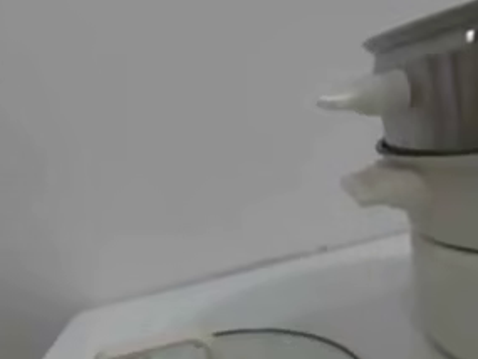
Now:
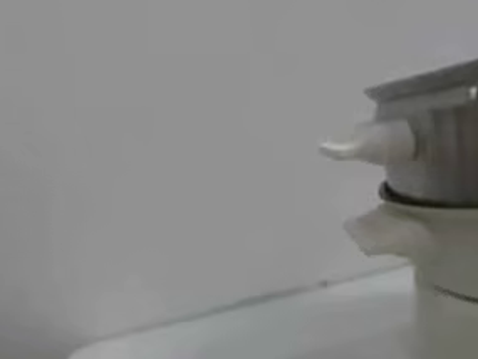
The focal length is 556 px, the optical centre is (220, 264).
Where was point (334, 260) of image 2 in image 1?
[333, 225]
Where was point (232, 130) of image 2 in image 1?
[232, 92]
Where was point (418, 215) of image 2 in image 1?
[413, 165]
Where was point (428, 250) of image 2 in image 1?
[423, 200]
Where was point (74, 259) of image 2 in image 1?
[74, 223]
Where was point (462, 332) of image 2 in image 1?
[456, 283]
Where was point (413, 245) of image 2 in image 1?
[407, 196]
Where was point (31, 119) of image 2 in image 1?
[29, 81]
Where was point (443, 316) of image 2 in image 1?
[438, 267]
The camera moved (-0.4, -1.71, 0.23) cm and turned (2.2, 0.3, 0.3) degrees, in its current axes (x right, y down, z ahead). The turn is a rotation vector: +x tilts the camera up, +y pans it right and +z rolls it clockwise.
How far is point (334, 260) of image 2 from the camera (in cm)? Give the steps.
In image 1: (333, 225)
Lens distortion: small
Without the rotation = (333, 225) rotated by (-2.2, -0.3, -0.3) degrees = (330, 246)
Disparity in y = 246 − 260 = -14 px
Pixels from centre = 246 − 264 = -18 px
Depth = (focal length × move down − pixels from centre × move ahead) / disparity = (556 × (-1.71) − (-18) × 0.23) / (-14) = (-950.76 − (-4.14)) / (-14) = -946.62 / (-14) = 67.6 cm
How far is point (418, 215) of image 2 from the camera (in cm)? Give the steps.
In image 1: (413, 165)
Lens distortion: small
Without the rotation = (413, 165) rotated by (-2.2, -0.3, -0.3) degrees = (408, 186)
Disparity in y = 186 − 215 = -29 px
Pixels from centre = 186 − 264 = -78 px
Depth = (focal length × move down − pixels from centre × move ahead) / disparity = (556 × (-1.71) − (-78) × 0.23) / (-29) = (-950.76 − (-17.94)) / (-29) = -932.82 / (-29) = 32.2 cm
